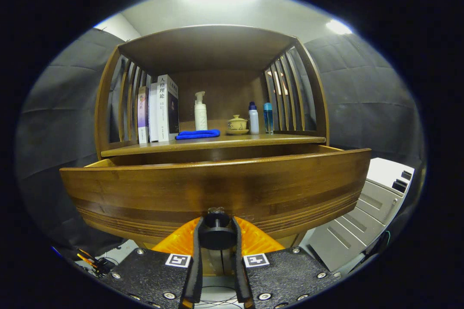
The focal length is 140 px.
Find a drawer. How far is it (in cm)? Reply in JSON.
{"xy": [213, 189], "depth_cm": 14.0}
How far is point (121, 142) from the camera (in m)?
0.34
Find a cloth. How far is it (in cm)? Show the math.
Pixel: (198, 134)
Edges: (176, 135), (220, 133)
Span in the image = √((220 − 176)² + (135 − 133)²) = 44 px
Physical span ≈ 14.9 cm
Distance from the camera = focal length × physical span ÷ span in the image = 140 × 14.9 ÷ 44 = 47.4 cm
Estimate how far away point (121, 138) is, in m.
0.34
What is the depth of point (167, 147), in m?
0.25
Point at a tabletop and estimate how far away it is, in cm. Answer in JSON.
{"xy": [213, 144], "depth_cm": 25.4}
